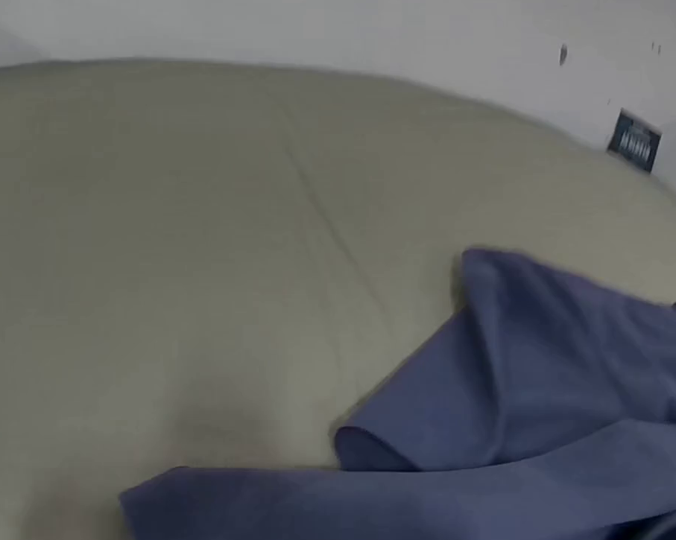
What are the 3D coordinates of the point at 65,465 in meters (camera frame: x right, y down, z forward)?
(-0.105, 0.075, 0.128)

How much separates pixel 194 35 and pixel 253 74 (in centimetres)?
29.7

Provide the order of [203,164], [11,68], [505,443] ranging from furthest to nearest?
[11,68], [203,164], [505,443]

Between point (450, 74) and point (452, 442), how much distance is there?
91.2 centimetres

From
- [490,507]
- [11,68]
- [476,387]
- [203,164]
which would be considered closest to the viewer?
[490,507]

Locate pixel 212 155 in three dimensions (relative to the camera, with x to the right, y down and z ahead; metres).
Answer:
(-0.105, -0.106, 0.362)

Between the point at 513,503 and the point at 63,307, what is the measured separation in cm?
24.3

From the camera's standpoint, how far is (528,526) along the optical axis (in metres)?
0.153

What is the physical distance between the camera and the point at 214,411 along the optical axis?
0.166m

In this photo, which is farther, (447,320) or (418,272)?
(418,272)

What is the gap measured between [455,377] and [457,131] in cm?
45.7

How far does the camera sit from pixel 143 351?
0.181 m

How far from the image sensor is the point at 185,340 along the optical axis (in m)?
0.192

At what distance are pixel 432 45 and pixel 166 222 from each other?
82.6 cm

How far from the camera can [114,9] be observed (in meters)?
0.744

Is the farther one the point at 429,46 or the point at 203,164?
the point at 429,46

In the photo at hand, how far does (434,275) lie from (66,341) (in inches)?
8.83

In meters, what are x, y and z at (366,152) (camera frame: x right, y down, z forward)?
(0.032, -0.119, 0.429)

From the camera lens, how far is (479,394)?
0.206 metres

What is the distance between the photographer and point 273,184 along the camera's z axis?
333 millimetres

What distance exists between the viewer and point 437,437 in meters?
0.180

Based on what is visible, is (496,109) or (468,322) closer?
(468,322)

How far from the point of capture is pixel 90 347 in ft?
0.578
